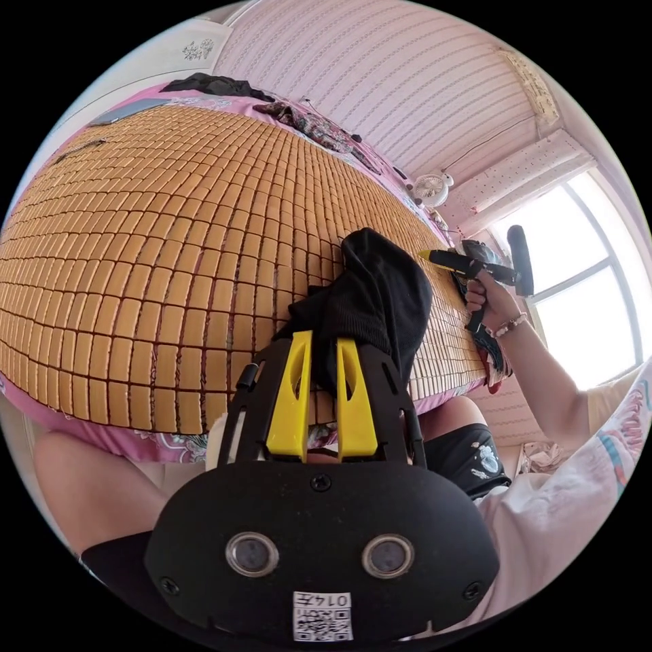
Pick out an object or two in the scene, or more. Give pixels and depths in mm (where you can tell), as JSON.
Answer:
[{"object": "bamboo mat", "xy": [170, 272], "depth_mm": 159}, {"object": "black long sleeve", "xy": [380, 299]}]

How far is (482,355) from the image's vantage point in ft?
2.326

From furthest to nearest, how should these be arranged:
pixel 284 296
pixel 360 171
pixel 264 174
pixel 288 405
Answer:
1. pixel 360 171
2. pixel 264 174
3. pixel 284 296
4. pixel 288 405

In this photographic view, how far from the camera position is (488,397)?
1345 millimetres

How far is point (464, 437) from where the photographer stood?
1.070ft

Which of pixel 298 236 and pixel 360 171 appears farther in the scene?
pixel 360 171

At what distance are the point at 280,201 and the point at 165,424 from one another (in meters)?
0.366

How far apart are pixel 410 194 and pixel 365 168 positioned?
53.6 centimetres

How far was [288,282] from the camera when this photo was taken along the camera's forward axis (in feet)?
0.801

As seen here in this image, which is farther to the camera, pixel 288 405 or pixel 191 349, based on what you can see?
pixel 191 349

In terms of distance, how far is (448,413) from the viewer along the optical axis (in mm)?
431

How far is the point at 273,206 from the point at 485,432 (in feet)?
2.148

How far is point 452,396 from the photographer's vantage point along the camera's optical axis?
0.494 meters

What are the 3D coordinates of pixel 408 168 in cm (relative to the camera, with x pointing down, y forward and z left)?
(-165.6, 139.7, -81.9)

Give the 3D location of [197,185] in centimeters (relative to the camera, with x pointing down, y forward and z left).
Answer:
(-22.8, 20.2, 20.3)

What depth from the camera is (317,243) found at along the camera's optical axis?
303mm

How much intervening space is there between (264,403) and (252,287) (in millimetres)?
172

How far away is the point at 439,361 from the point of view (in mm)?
435
